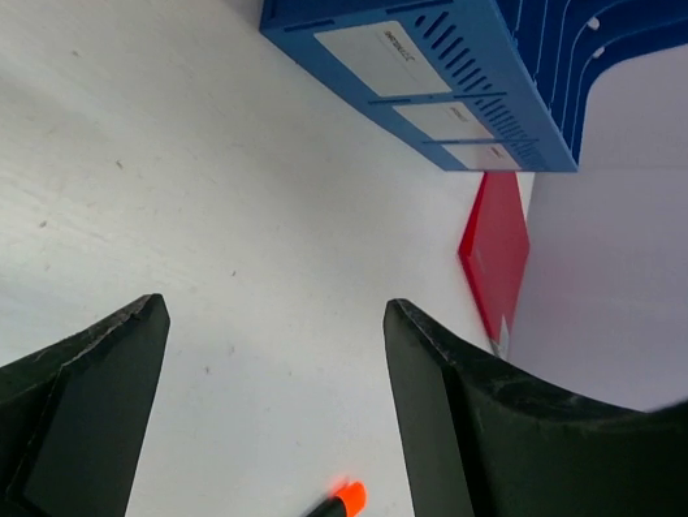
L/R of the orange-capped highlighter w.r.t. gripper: Right.
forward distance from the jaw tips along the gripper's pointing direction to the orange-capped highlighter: 11 mm.
